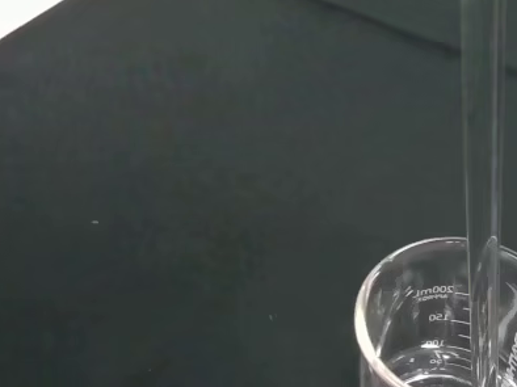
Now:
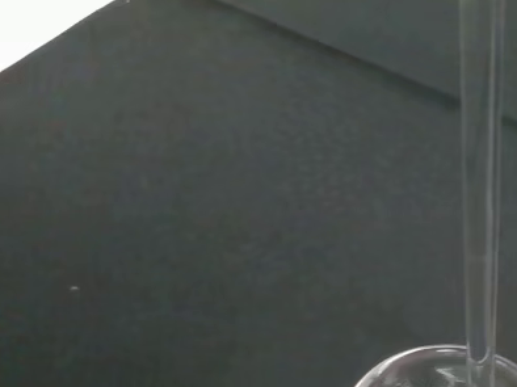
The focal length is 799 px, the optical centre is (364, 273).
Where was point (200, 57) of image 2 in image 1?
[206, 13]
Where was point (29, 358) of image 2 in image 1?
[56, 284]
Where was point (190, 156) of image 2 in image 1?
[201, 103]
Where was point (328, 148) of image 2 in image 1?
[332, 95]
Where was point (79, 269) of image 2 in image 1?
[99, 205]
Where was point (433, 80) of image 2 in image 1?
[431, 32]
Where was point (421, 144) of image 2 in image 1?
[421, 91]
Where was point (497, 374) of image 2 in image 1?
[500, 262]
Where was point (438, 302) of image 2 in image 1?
[441, 231]
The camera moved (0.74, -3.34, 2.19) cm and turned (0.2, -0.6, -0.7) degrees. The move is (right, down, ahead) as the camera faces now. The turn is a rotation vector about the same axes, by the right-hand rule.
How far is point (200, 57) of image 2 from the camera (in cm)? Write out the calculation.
In image 1: (206, 13)
Lens distortion: small
Without the rotation = (206, 13) rotated by (-0.2, 0.6, 0.7) degrees = (218, 15)
Disparity in y = 15 − 57 = -42 px
Pixels from centre = 15 − 273 = -258 px
Depth = (focal length × move down − pixels from centre × move ahead) ÷ disparity = (799 × (-3.34) − (-258) × 2.19) ÷ (-42) = (-2668.66 − (-565.02)) ÷ (-42) = -2103.64 ÷ (-42) = 50.1 cm
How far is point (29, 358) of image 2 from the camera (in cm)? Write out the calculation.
In image 1: (56, 284)
Lens distortion: small
Without the rotation = (56, 284) rotated by (-0.2, 0.6, 0.7) degrees = (65, 283)
Disparity in y = 283 − 358 = -75 px
Pixels from centre = 283 − 273 = 10 px
Depth = (focal length × move down − pixels from centre × move ahead) ÷ disparity = (799 × (-3.34) − 10 × 2.19) ÷ (-75) = (-2668.66 − 21.9) ÷ (-75) = -2690.56 ÷ (-75) = 35.9 cm
